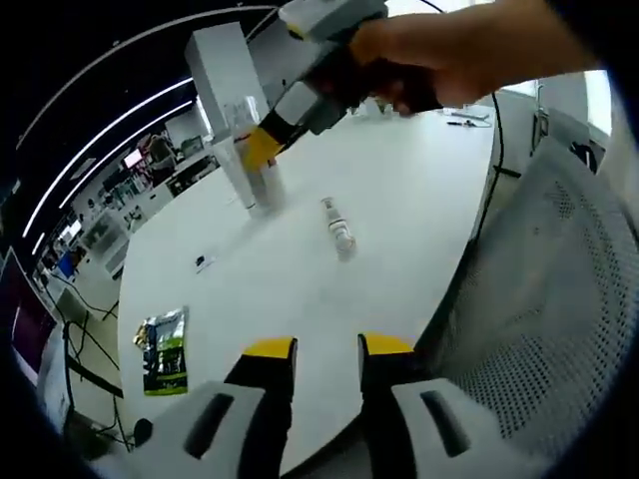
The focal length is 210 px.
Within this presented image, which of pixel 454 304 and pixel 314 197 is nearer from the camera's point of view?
pixel 454 304

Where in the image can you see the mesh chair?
[549,299]

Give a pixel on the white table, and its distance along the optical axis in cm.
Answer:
(300,269), 30.0 cm

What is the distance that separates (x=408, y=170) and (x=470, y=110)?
1.00 metres

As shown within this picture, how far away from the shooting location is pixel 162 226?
645mm

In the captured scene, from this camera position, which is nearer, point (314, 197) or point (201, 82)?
point (314, 197)

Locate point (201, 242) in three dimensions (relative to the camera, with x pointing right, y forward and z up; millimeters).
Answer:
(-291, 443, -7)

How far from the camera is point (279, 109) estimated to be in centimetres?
12.5

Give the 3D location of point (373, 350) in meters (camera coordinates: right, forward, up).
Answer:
(0.023, 0.083, -0.049)

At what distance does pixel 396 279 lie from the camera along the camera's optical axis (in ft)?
0.80

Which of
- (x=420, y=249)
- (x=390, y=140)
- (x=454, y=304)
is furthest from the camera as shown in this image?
(x=390, y=140)

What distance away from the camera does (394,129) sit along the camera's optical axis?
729 mm

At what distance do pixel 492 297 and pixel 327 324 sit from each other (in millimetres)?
188

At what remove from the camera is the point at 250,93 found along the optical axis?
89.35 inches

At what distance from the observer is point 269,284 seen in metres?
0.29

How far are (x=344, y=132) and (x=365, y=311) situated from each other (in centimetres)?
82.4

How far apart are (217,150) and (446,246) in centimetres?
41.7

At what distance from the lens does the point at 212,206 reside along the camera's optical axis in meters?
0.60

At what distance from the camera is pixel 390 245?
287 millimetres
